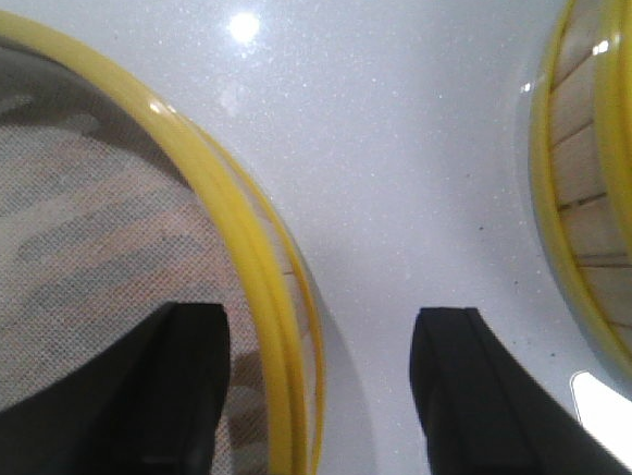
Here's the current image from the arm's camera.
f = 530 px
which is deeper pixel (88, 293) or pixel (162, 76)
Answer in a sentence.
Pixel (162, 76) is the more distant one.

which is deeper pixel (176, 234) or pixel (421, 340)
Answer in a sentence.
Pixel (176, 234) is the more distant one.

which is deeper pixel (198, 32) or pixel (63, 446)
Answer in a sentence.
Pixel (198, 32) is the more distant one.

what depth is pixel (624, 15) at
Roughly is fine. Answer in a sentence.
The depth is 118 mm.

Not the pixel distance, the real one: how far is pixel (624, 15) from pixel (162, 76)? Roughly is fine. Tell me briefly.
Around 144 mm, point to point.

